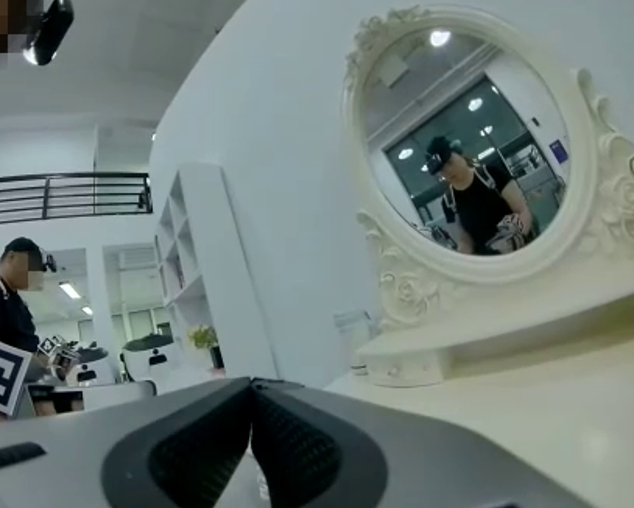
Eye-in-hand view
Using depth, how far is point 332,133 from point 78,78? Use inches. roughly 198.6 in
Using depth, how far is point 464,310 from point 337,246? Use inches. roughly 16.3 in
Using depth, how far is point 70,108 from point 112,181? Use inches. roughly 80.0 in
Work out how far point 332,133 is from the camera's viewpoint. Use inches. Looks like 29.7 in.
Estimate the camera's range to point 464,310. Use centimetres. 50.1 cm.
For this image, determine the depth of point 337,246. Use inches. That's 31.0 in.
